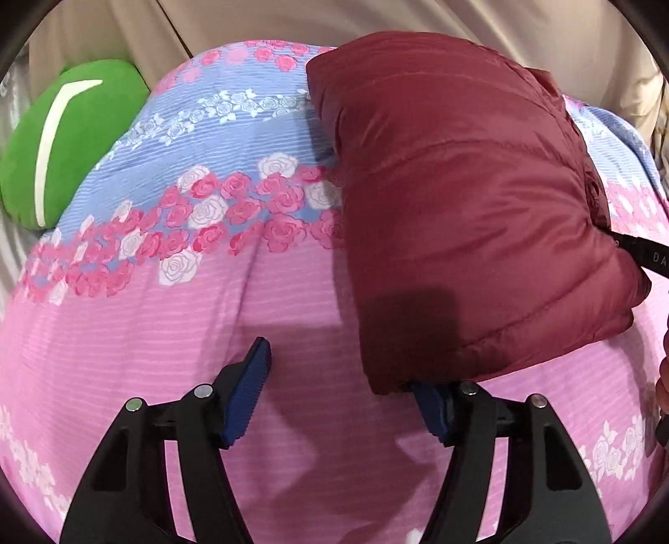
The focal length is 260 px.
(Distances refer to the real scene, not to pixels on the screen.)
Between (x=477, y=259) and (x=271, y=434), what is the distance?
0.111 metres

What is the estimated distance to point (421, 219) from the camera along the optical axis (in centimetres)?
7.3

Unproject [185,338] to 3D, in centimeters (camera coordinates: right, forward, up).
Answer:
(-8.7, 13.0, -3.9)

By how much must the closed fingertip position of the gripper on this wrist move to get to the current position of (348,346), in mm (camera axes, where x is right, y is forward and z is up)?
(8, -5, -2)

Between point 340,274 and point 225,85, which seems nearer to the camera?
point 340,274

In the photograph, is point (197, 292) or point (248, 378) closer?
point (248, 378)

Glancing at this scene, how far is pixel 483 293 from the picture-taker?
0.063 m

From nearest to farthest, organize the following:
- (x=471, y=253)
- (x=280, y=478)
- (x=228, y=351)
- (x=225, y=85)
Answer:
1. (x=471, y=253)
2. (x=280, y=478)
3. (x=228, y=351)
4. (x=225, y=85)

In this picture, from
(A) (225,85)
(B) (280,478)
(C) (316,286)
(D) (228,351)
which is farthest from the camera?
(A) (225,85)

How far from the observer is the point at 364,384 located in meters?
0.113

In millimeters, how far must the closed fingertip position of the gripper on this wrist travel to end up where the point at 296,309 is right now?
26

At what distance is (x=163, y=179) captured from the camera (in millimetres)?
225

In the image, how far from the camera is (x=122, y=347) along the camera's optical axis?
0.127 meters

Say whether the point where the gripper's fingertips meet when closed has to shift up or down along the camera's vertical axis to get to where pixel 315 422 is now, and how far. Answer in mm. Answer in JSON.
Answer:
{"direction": "down", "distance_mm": 33}

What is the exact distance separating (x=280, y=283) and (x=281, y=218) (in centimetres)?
5.8

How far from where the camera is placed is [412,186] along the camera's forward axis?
0.077 metres

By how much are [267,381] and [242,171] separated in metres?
0.189

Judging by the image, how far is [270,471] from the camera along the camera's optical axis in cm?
8.8

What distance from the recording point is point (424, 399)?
76mm

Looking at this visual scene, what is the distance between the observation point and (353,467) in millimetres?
89

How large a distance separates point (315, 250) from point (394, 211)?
92mm

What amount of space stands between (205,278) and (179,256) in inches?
1.47

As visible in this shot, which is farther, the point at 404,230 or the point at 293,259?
the point at 293,259

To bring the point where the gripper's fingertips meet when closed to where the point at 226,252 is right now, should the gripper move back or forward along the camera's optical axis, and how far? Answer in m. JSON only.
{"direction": "forward", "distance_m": 0.038}

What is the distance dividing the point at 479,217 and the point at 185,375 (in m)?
0.153

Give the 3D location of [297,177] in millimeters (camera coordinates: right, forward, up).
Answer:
(-32, 214, 84)

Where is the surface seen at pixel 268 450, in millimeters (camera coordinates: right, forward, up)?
(-30, 95, -81)
